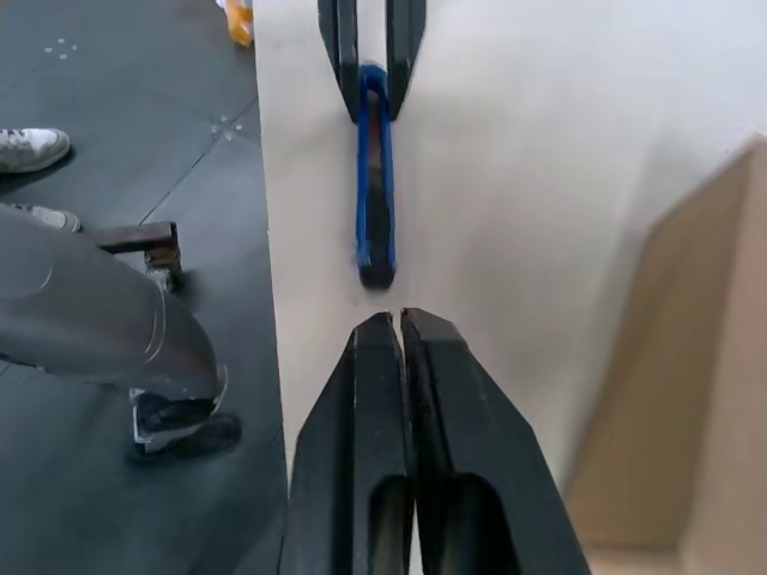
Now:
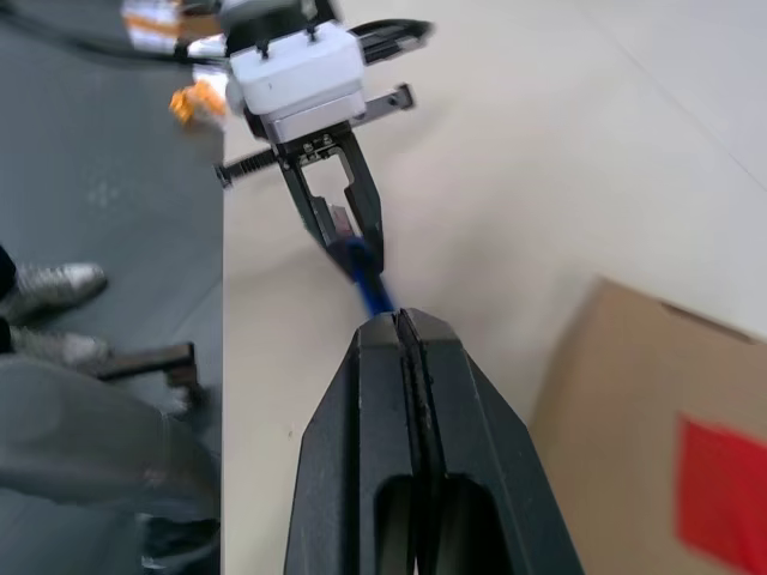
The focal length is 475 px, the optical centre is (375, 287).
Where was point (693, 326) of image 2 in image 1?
out of view
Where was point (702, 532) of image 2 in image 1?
out of view
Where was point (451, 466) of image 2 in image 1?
on the gripper
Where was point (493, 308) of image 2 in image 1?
[582, 175]
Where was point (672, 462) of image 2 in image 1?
out of view
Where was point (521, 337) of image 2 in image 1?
[614, 209]
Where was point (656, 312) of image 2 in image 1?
out of view
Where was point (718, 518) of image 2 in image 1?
out of view
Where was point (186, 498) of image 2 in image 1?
[183, 376]
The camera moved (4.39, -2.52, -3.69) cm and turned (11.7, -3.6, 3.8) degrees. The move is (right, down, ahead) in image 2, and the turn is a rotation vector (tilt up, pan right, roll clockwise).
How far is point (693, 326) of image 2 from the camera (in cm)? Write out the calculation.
In image 1: out of view, so can't triangulate
Depth by eye ≈ 18.8 cm
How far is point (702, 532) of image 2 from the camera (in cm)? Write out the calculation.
In image 1: out of view, so can't triangulate
Depth by eye ≈ 14.0 cm
